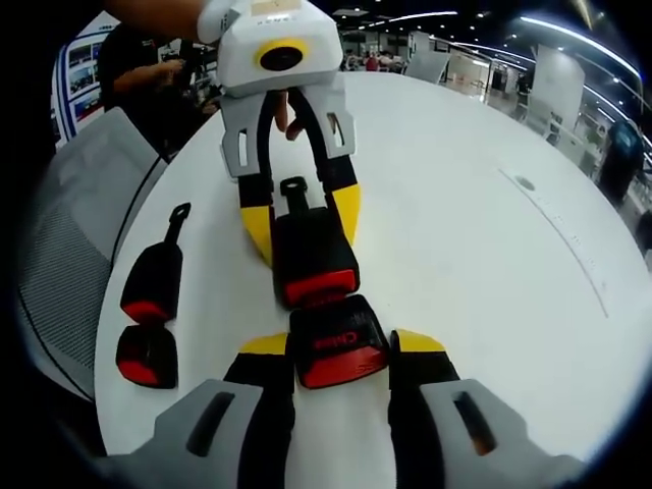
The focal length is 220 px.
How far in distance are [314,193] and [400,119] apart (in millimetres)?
319

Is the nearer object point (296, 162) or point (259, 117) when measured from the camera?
point (259, 117)

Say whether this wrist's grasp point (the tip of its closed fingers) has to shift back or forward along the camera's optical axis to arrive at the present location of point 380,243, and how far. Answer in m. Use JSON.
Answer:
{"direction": "forward", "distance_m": 0.052}

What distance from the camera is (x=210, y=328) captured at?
131 millimetres

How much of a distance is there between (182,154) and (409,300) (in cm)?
52.0

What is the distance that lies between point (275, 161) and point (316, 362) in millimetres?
268

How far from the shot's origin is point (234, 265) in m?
0.169

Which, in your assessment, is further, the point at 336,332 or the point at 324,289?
the point at 324,289

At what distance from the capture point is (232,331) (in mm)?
131

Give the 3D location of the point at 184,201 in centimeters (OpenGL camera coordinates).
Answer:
(-20.4, 5.4, -24.2)

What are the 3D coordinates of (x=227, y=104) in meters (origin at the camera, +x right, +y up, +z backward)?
(-0.072, 0.093, -0.113)

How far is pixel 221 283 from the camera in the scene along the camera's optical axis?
0.157m

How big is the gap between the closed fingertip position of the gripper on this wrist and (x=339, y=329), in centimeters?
2.4

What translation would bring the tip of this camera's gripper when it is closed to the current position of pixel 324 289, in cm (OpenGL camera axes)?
(-0.9, 3.2, -0.3)

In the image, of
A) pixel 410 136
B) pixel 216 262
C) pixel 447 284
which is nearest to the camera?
pixel 447 284

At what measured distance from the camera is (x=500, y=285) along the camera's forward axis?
0.140 metres

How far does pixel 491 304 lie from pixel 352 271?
11.6 centimetres

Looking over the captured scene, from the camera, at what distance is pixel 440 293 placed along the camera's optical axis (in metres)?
0.143

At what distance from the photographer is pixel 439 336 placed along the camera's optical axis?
0.399 ft

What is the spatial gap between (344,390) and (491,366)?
0.102 metres

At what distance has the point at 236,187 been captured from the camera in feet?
0.815

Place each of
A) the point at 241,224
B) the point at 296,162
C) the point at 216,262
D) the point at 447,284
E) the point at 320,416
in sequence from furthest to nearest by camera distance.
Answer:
the point at 296,162
the point at 241,224
the point at 216,262
the point at 447,284
the point at 320,416

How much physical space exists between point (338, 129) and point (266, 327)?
0.492 ft

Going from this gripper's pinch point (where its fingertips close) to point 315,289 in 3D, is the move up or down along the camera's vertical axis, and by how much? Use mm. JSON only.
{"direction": "up", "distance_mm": 32}

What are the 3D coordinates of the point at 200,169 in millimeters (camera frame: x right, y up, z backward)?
(-225, 120, -301)

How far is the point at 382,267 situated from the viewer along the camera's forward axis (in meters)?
0.162

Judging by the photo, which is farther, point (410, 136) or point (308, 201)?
point (410, 136)
